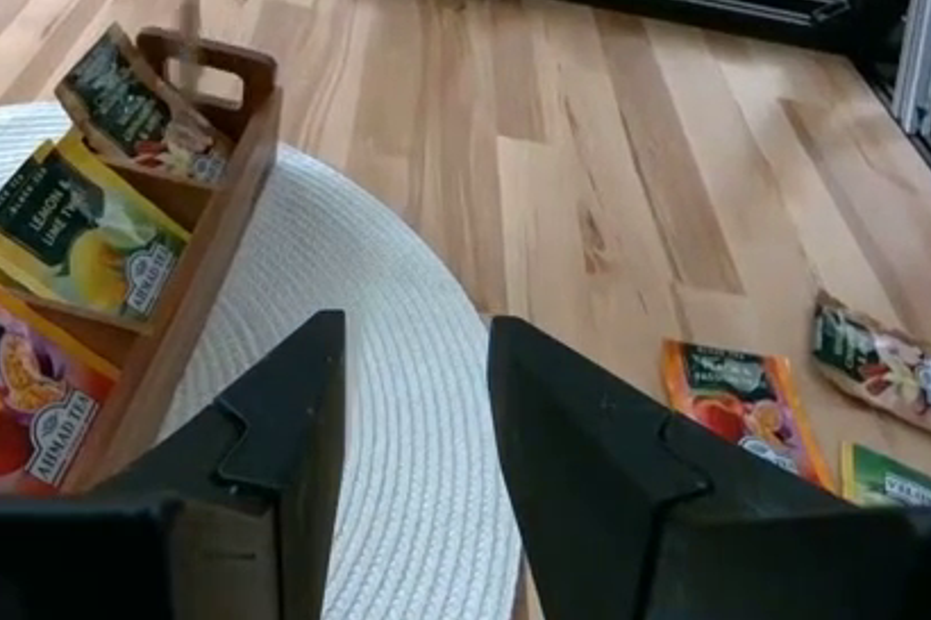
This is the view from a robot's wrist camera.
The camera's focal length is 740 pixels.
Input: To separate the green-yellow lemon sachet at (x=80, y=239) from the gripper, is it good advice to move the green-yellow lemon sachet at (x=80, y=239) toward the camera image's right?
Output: no
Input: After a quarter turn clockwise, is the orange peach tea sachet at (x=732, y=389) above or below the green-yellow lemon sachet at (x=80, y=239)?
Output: below
